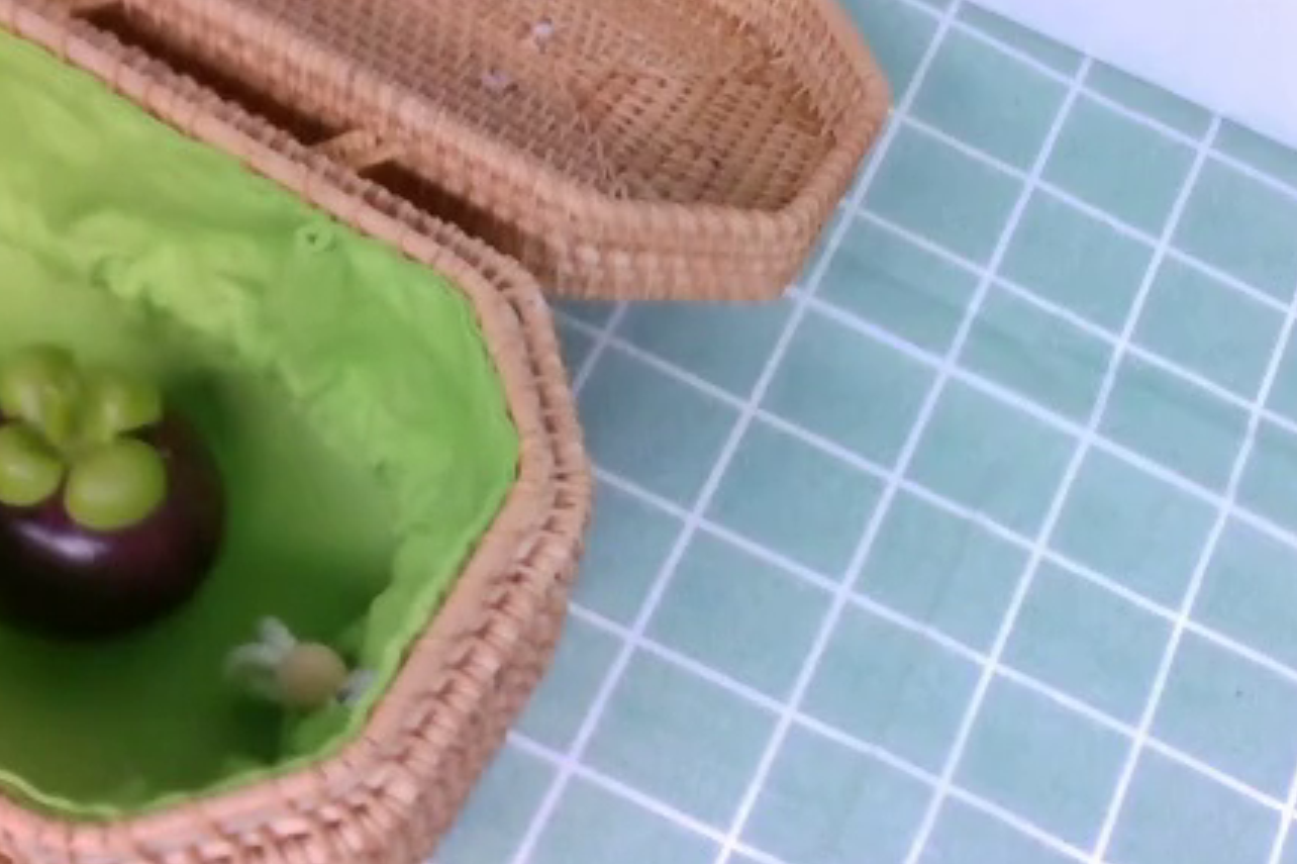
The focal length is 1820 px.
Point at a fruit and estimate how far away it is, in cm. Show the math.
Position in the image: (77, 483)
Endpoints: (9, 621), (156, 392)
Span in the image = √((156 - 9)² + (621 - 392)²) = 272 px
Physical span ≈ 7.2 cm
Depth = focal length · physical span / span in the image = 1820 · 7.2 / 272 = 48.2 cm
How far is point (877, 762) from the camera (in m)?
0.539
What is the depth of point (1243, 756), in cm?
56.1
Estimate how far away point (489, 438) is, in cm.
48.2
